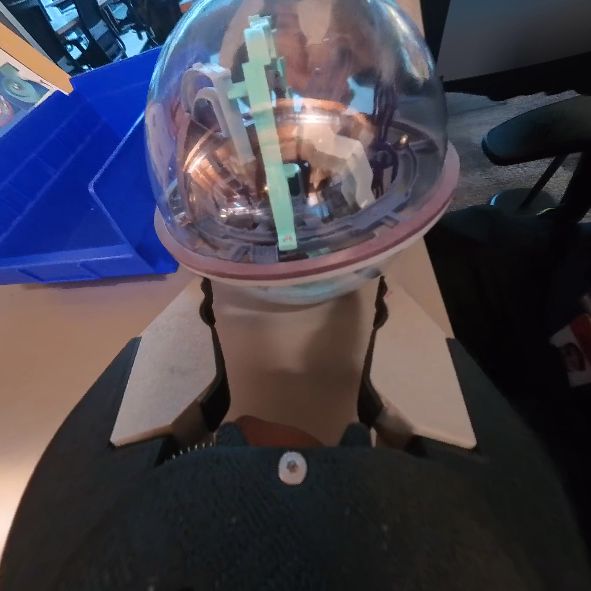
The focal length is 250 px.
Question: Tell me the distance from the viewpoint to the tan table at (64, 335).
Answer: about 24.5 centimeters

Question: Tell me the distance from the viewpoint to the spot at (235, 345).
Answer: about 19.4 centimeters

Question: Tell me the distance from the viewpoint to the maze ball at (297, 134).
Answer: about 7.9 centimeters

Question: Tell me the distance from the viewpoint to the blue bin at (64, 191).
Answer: about 32.2 centimeters

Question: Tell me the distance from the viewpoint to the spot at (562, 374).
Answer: about 25.6 centimeters

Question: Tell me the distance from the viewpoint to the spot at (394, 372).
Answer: about 7.4 centimeters

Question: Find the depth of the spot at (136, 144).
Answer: about 19.6 centimeters

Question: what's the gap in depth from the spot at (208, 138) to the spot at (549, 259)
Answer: about 22.0 centimeters

